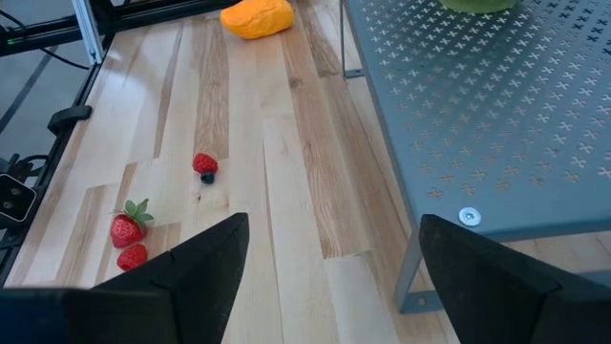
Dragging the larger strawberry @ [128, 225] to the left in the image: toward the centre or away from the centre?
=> away from the centre
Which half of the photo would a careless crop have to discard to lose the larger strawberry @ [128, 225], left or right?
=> left
